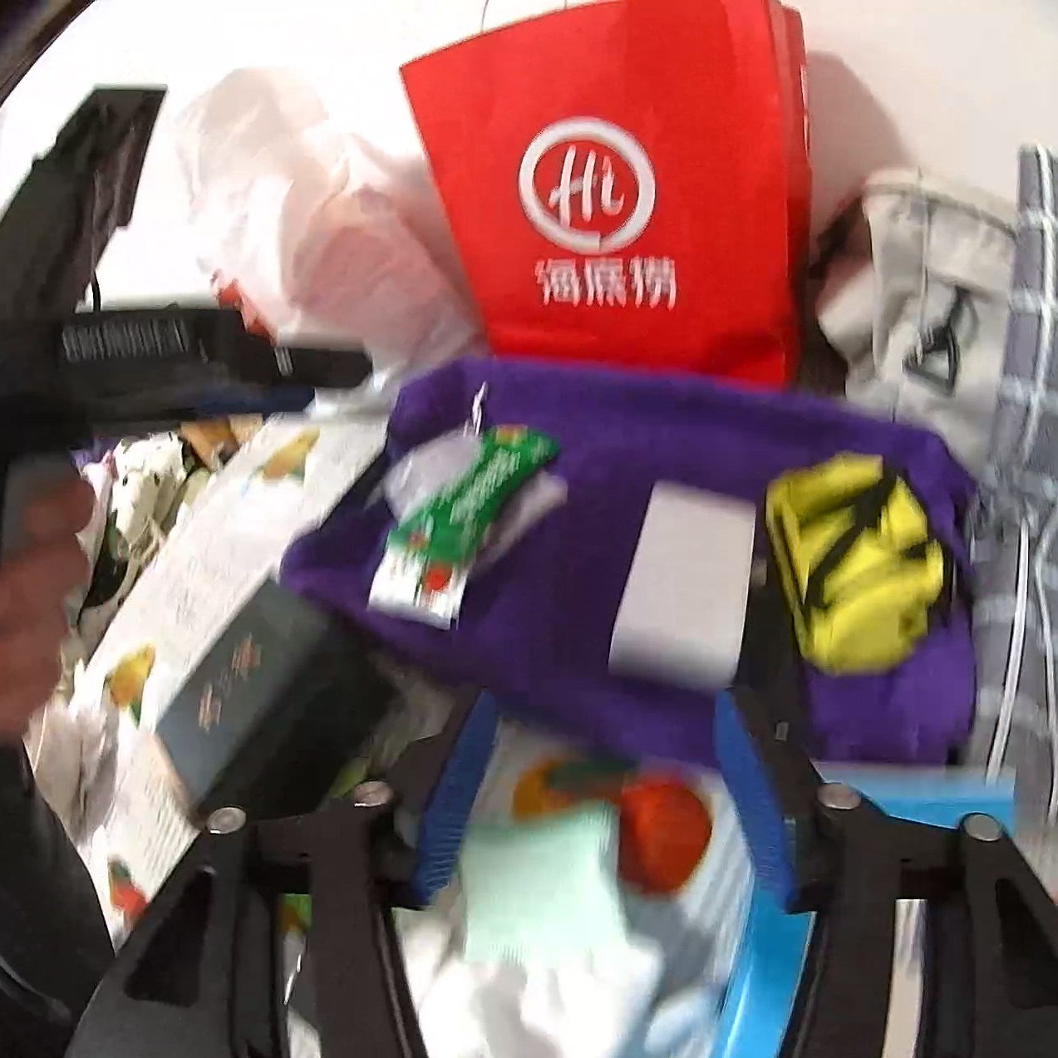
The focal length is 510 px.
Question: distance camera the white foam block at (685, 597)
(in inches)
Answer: 8.0 inches.

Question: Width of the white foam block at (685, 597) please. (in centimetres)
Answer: About 4.9 centimetres.

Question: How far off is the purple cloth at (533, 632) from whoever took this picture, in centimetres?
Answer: 24.5 centimetres from the camera.

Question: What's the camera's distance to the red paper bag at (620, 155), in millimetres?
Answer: About 211 millimetres.

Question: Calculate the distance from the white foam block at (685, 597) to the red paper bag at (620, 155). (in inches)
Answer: Best guess: 9.3 inches.

